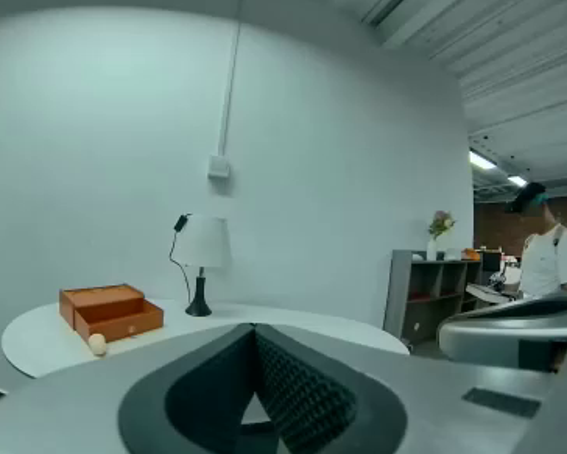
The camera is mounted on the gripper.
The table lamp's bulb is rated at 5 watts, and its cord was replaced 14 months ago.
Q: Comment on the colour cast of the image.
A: The image has a cool, slightly greenish tint.
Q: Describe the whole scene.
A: A white table with rounded ends stands against a pale wall, holding an orange-brown box, a small pale ball and a lamp with a white shade. To the right are a grey shelf unit with a vase of flowers on top and a person in a white top at the edge of the view. Dark gripper fingers reach in from the bottom.
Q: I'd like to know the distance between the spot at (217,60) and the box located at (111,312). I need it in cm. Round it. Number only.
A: 111
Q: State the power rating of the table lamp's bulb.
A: The bulb is rated at 5 watts.
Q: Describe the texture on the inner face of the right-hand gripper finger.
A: It is covered in a raised, repeating grid of small bumps.
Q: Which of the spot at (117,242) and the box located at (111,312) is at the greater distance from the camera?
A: spot at (117,242)
